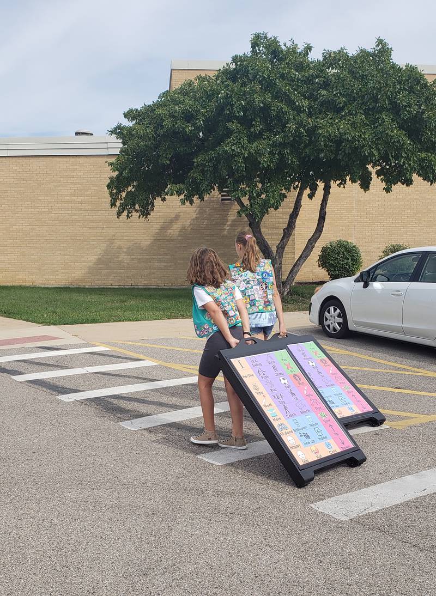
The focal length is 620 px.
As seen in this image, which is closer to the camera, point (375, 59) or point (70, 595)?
point (70, 595)

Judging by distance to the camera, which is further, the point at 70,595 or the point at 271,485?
the point at 271,485

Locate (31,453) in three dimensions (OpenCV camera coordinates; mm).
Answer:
(-1625, 1355, 5391)

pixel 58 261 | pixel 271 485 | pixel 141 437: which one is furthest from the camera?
pixel 58 261

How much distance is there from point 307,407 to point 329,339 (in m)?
6.29

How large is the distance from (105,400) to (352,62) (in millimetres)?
11942

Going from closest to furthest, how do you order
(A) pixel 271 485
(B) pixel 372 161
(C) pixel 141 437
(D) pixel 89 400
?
1. (A) pixel 271 485
2. (C) pixel 141 437
3. (D) pixel 89 400
4. (B) pixel 372 161

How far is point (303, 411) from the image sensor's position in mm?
5031

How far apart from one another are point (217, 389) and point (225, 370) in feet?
9.41

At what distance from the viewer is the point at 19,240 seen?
2220 centimetres

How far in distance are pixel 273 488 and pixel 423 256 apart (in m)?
6.14

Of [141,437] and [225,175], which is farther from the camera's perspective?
[225,175]

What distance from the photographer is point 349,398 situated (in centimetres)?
606

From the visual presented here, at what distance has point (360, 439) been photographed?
5.77m

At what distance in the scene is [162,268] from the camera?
22094mm

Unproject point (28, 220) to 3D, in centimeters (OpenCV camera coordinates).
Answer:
(-678, -277, 2211)

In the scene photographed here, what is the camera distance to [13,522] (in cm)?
404

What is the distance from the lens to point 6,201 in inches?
870

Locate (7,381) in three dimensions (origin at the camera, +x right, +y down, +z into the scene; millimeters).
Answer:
(-2760, 1092, 8133)

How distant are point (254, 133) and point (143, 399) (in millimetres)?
9732

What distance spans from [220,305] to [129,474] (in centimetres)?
158

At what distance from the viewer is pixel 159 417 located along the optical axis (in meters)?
6.52

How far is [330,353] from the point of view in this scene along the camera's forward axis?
9875 mm
